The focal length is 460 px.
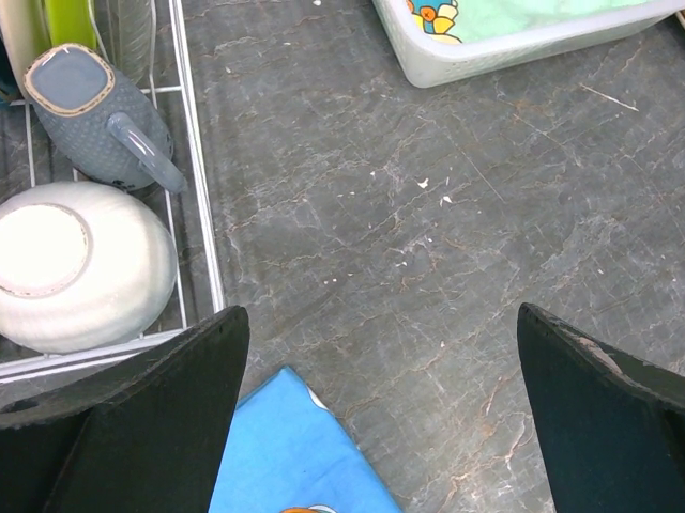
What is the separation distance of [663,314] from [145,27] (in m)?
0.486

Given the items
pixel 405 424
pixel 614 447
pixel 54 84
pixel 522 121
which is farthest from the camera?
pixel 522 121

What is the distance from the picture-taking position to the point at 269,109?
0.410m

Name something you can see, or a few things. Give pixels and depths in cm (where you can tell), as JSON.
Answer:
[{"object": "folded blue cloth", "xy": [284, 450], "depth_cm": 33.5}, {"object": "white bowl", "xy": [71, 268], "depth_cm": 27.5}, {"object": "white latticed basket", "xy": [505, 59]}, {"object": "grey mug", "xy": [99, 112], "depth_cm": 27.8}, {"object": "dish rack", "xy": [199, 192], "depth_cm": 32.7}]

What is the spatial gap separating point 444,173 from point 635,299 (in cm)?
21.3

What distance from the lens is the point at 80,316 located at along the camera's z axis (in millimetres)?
280

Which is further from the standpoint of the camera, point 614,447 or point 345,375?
point 345,375

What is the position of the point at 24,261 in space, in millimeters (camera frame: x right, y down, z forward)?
(-175, 3, 273)

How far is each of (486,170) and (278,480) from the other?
310 millimetres

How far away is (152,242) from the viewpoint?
308 millimetres

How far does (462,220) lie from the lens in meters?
0.404

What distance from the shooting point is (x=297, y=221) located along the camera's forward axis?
0.389 metres

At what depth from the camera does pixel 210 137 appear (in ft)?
1.308

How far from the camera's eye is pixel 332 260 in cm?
38.4

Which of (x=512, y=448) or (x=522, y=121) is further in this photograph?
(x=522, y=121)

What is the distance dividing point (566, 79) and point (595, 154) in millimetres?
85

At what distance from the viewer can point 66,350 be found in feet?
0.964

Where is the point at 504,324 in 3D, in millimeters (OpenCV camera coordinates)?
(140, 58, 386)
